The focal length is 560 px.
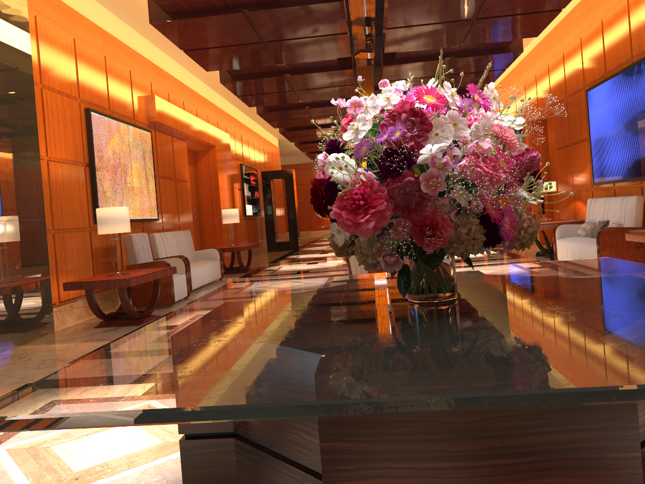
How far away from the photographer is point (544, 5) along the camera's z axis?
6625mm

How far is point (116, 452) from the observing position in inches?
101

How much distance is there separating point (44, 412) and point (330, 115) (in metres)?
12.4

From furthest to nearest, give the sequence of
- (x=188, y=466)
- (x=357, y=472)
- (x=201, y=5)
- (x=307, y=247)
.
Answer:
(x=307, y=247) → (x=201, y=5) → (x=188, y=466) → (x=357, y=472)

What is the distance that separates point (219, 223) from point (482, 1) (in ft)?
25.4

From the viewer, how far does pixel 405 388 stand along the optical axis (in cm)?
82

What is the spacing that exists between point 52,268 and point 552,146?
9622mm

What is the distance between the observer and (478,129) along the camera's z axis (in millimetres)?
1414

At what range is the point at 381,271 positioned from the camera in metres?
5.41

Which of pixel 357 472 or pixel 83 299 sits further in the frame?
pixel 83 299

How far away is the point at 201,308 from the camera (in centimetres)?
177

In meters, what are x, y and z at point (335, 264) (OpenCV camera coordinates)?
(0.26, 0.90, 11.23)

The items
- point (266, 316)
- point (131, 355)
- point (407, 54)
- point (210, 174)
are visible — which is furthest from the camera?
point (210, 174)

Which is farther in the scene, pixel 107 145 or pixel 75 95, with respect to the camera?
pixel 107 145

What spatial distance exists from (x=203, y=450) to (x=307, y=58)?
731 centimetres

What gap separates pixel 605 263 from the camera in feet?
6.89

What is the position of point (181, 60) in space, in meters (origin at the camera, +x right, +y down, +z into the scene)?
(-2.71, -3.05, 10.73)

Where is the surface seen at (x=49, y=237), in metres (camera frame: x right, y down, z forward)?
(-2.95, 0.20, 6.03)

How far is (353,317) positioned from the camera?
1408 millimetres

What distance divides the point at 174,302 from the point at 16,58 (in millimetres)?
3250

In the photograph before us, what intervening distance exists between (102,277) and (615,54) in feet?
23.3

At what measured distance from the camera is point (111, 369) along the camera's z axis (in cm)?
108

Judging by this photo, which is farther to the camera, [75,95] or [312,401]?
[75,95]
